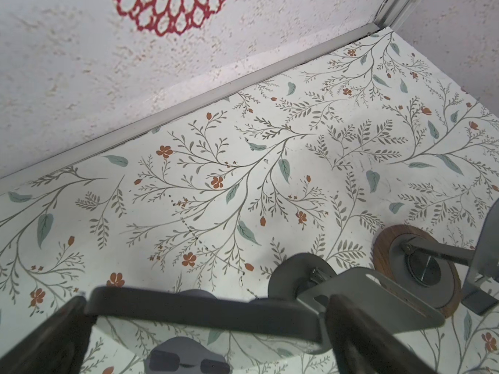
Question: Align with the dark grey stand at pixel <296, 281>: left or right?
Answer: Right.

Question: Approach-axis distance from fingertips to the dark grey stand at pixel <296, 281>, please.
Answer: 11.1 centimeters.

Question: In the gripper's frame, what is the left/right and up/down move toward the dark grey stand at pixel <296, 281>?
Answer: Right: 8.1 centimeters; down: 12.0 centimeters.

